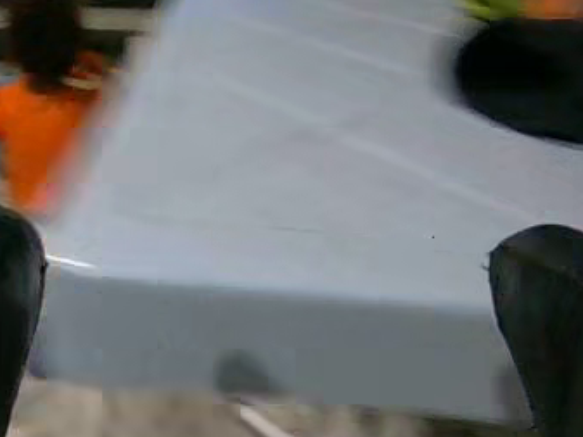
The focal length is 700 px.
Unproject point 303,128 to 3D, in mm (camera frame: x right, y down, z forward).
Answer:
(5, -37, 293)

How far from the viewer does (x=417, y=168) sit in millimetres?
262

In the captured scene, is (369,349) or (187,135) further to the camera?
(187,135)

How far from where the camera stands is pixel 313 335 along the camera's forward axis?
200mm

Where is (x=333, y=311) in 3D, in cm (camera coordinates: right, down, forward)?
(1.1, 2.7, 19.7)

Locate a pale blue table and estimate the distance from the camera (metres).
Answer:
(317,211), 0.226 metres

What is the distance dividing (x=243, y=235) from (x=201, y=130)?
0.090 meters

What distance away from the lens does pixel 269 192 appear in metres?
0.236

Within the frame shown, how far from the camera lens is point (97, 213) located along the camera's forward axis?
21.7cm

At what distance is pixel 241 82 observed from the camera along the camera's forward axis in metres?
0.350

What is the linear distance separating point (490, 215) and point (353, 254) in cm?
5.5

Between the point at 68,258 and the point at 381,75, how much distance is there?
0.230m

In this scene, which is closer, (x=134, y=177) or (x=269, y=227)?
(x=269, y=227)

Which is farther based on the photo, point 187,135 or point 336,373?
point 187,135

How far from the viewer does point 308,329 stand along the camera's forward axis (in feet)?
0.654

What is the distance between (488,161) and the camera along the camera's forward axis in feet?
0.902

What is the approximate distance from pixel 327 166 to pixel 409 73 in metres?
0.142

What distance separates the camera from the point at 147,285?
19.5 cm
